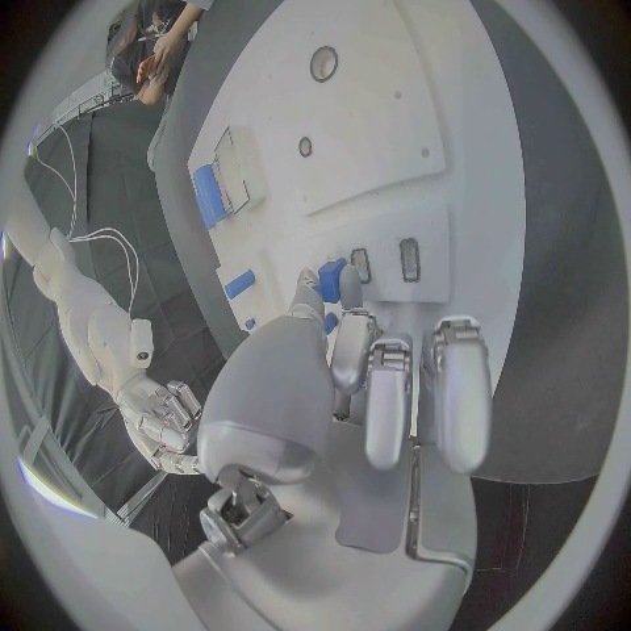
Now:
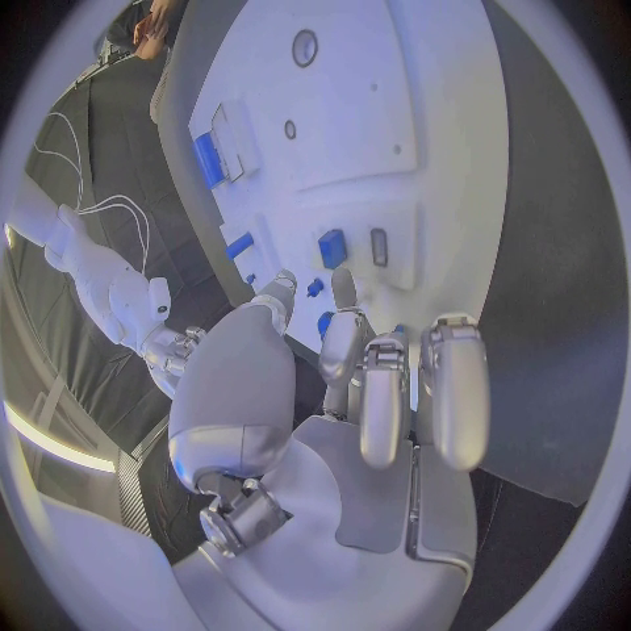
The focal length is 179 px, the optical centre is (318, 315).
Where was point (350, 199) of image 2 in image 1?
[373, 214]
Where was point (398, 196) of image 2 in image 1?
[426, 203]
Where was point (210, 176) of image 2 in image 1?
[210, 212]
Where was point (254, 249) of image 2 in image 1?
[255, 288]
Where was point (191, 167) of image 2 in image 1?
[187, 210]
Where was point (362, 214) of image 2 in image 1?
[388, 227]
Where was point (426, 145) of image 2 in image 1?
[450, 147]
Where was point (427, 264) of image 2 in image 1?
[459, 271]
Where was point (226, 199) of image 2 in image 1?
[225, 238]
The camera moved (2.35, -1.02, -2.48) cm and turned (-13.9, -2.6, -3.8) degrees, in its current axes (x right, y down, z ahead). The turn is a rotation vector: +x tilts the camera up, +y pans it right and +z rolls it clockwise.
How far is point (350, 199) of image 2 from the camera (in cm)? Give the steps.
In image 1: (373, 214)
Lens distortion: too large to triangulate
Depth by eye ≈ 11.8 cm
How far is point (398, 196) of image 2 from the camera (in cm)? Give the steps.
In image 1: (426, 203)
Lens distortion: too large to triangulate
Depth by eye ≈ 9.5 cm
